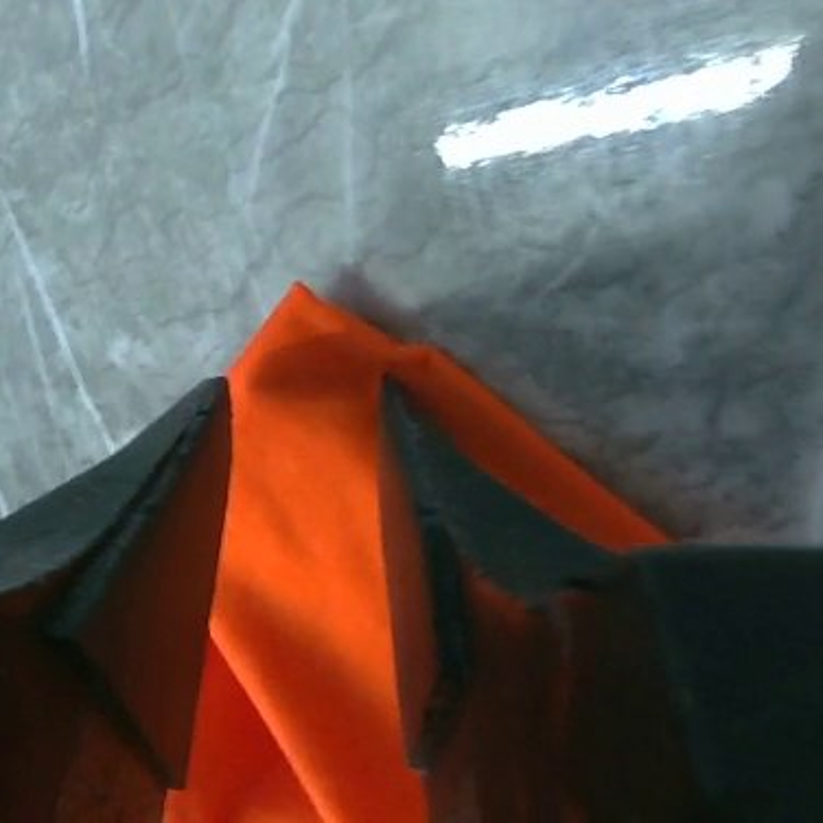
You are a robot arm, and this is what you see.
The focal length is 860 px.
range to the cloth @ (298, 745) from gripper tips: 7cm
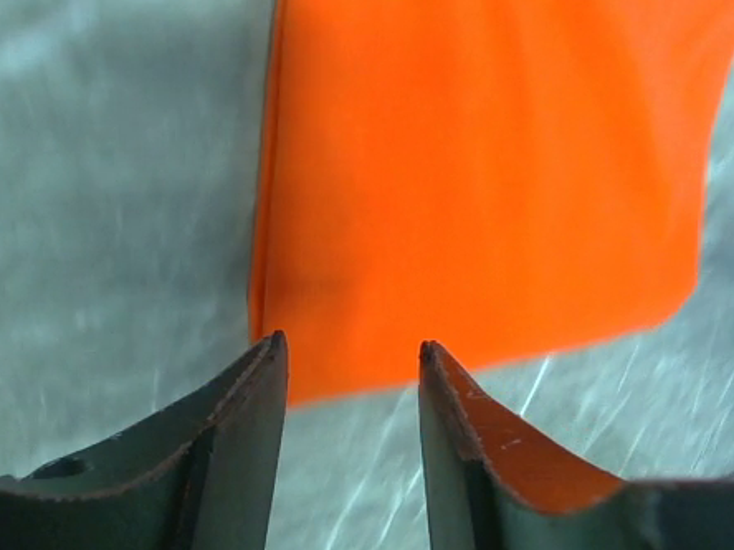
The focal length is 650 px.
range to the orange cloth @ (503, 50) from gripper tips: 12cm
